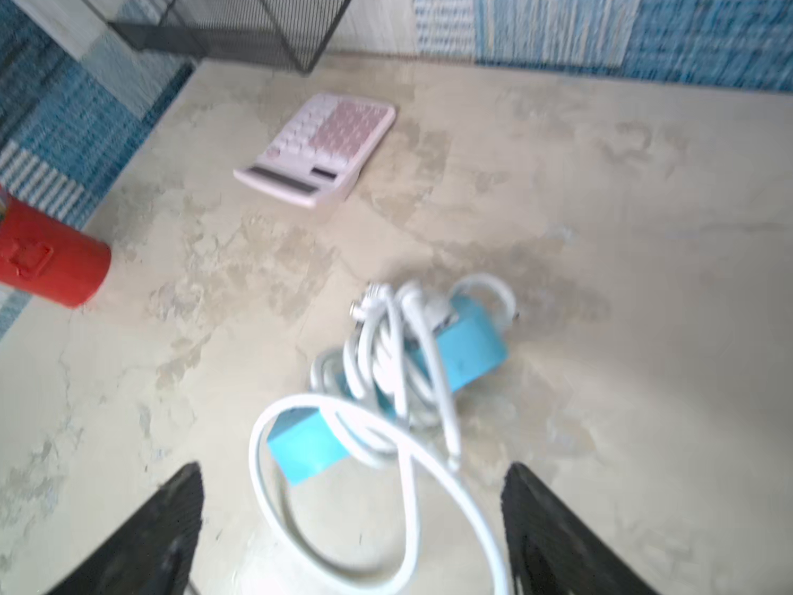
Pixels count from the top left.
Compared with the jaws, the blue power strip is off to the left.
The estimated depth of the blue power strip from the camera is 22.2 centimeters.
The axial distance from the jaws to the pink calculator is 30.9 centimeters.
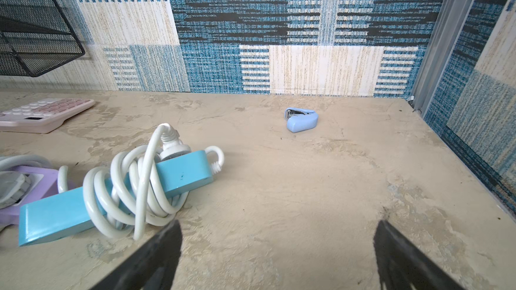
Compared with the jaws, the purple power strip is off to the left.
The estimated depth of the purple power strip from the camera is 21.6 centimeters.
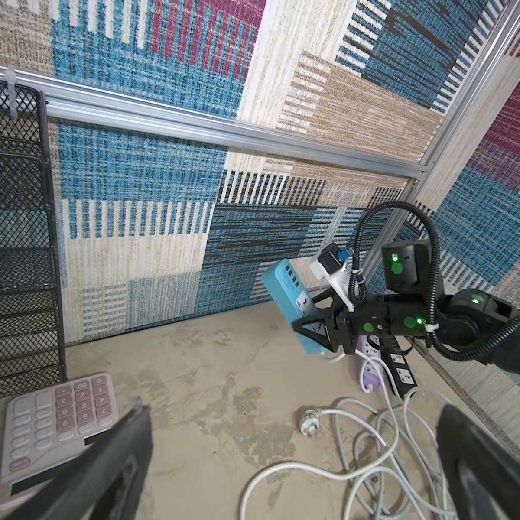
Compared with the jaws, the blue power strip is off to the left.
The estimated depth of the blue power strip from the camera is 44.1 centimeters.
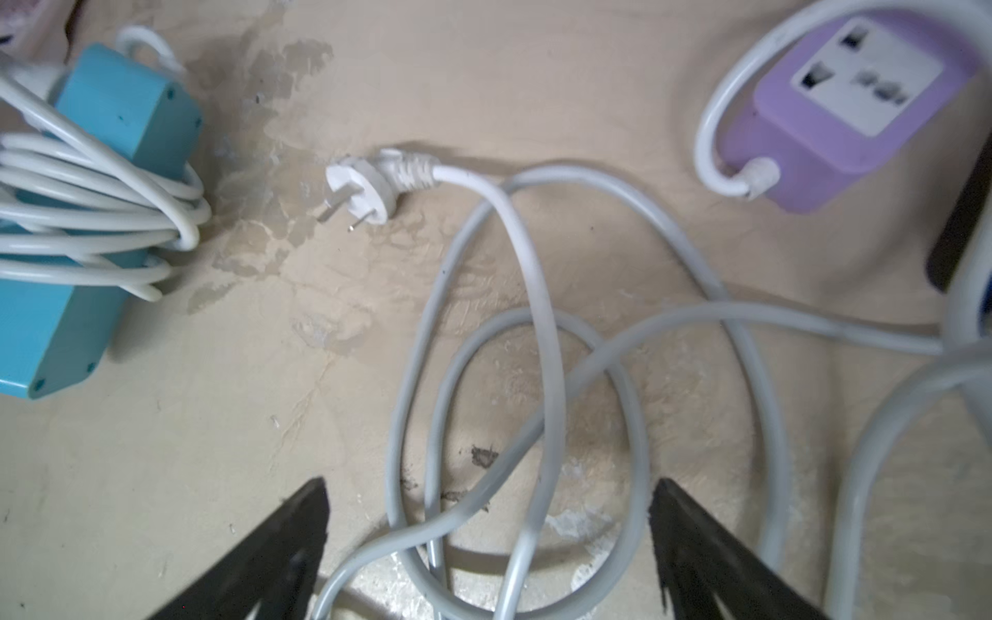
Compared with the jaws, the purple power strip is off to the right.
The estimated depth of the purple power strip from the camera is 12.9 centimeters.
